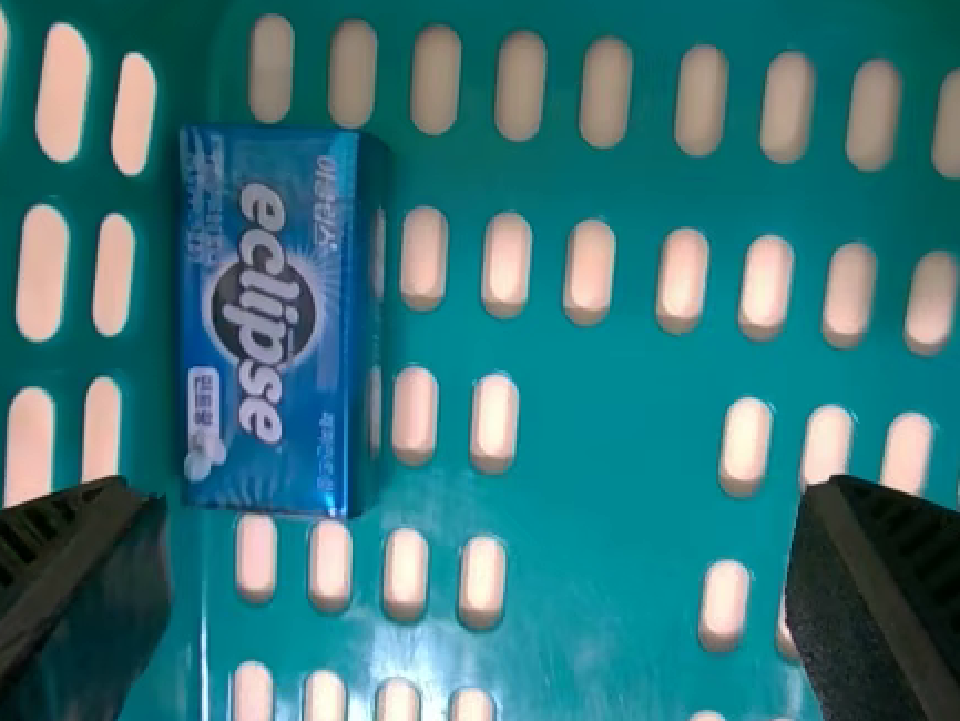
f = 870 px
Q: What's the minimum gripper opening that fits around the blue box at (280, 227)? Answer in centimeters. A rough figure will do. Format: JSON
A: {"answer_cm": 4}
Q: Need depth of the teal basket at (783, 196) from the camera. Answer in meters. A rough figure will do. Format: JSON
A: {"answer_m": 0.18}
